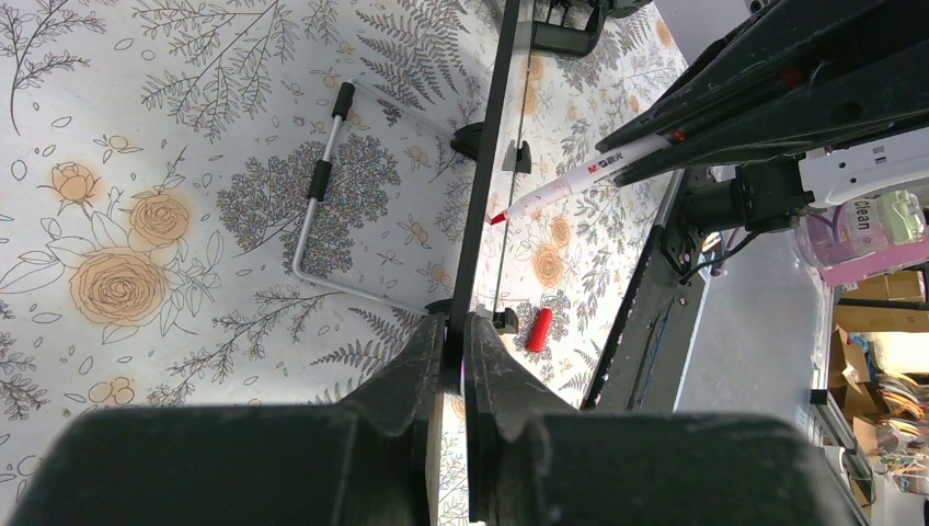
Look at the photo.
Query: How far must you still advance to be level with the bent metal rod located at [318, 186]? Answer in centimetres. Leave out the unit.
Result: 15.6
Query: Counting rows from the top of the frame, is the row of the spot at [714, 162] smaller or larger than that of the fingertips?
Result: smaller
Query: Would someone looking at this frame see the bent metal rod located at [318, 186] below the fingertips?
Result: no
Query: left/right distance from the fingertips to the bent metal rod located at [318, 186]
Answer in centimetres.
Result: left 9.5
